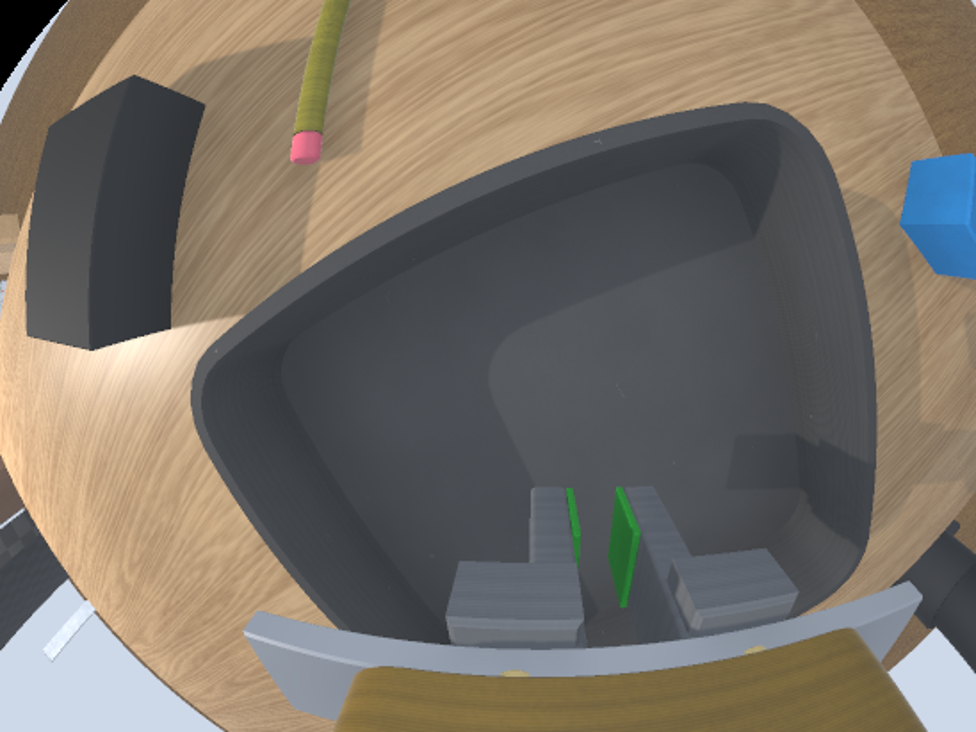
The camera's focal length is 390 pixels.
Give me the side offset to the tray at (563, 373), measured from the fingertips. Looks like 0.5 centimeters left.
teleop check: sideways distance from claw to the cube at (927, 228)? Probably 15.8 centimeters right.
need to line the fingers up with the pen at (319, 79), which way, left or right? I'm going with left.
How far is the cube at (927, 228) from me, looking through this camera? The depth is 9.5 centimeters.
